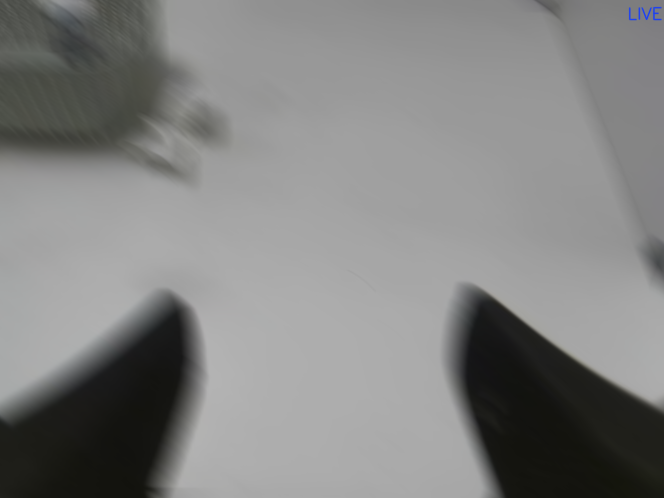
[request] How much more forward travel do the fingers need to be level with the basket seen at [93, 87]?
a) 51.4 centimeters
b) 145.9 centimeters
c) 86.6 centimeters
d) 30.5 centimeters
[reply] d) 30.5 centimeters
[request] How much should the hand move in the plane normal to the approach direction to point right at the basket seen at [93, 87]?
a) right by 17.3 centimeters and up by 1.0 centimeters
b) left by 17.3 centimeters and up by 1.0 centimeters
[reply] b) left by 17.3 centimeters and up by 1.0 centimeters
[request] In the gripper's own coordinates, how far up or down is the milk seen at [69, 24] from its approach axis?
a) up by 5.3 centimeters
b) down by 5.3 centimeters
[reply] a) up by 5.3 centimeters
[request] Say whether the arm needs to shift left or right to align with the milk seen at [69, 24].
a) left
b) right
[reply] a) left
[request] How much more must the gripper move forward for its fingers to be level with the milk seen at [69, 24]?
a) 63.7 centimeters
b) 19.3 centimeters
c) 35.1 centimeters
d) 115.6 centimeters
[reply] c) 35.1 centimeters
